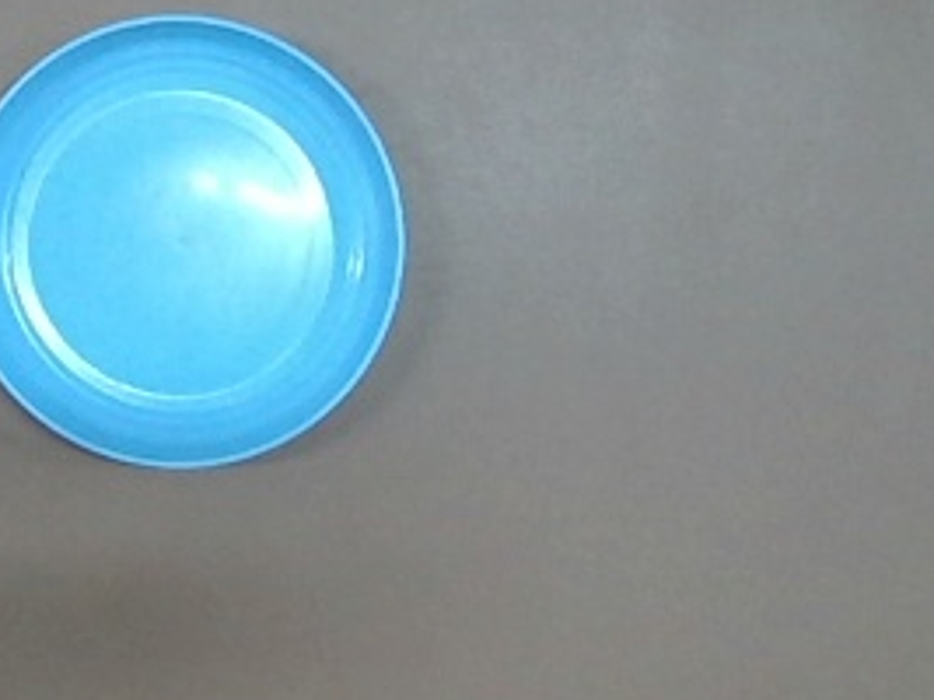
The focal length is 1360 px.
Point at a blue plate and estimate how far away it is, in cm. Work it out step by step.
Position in the image: (176, 208)
Opposite edges: (178, 19), (178, 467)
Span in pixels = 467 - 19 = 448 px
Actual span ~ 19.6 cm
Distance = focal length * actual span / span in pixels = 1360 * 19.6 / 448 = 59.5 cm
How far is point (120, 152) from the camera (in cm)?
60.9
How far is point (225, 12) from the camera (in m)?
0.61
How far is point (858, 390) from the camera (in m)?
0.62
